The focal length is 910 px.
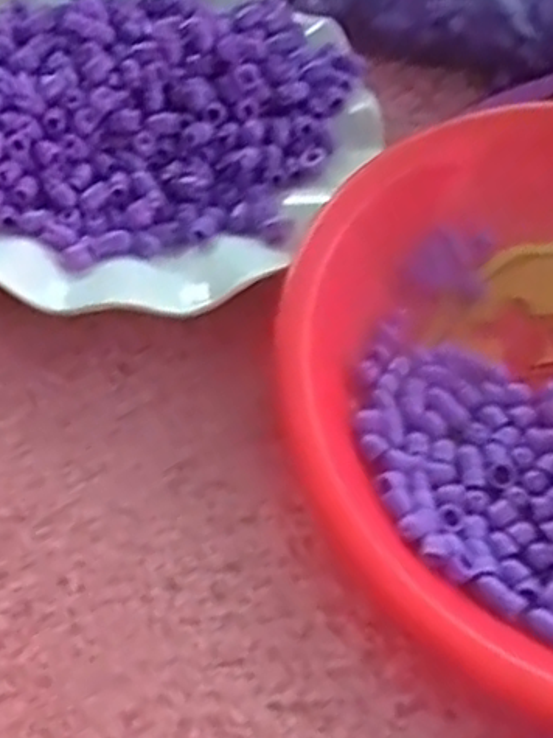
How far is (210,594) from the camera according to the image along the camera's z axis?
279 millimetres

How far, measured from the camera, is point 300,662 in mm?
271

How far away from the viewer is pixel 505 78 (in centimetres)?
40.6

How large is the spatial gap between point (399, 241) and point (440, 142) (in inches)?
1.79

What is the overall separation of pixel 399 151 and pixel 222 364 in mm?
106

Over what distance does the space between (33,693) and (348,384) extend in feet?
0.458

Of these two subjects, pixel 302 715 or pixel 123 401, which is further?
pixel 123 401

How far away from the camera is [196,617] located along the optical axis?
275 millimetres

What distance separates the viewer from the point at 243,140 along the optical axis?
0.352m

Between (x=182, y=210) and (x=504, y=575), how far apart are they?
17.2 centimetres

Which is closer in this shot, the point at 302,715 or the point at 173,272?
the point at 302,715

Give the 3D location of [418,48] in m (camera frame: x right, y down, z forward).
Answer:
(0.062, -0.139, 0.408)

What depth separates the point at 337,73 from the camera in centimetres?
37.0

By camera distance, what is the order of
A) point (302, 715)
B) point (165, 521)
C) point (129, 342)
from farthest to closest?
point (129, 342)
point (165, 521)
point (302, 715)

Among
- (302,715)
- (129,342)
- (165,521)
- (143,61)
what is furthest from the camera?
(143,61)

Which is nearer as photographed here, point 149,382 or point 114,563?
point 114,563

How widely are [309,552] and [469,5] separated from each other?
256 mm

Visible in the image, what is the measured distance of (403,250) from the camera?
33.9 cm

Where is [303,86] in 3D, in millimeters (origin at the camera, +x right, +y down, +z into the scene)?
(10, -111, 365)

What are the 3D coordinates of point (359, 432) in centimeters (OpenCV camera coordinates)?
(2.7, 2.1, 29.9)

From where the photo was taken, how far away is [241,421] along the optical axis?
0.311 m

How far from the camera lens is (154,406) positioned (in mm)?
312

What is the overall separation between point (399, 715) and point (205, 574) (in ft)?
0.233
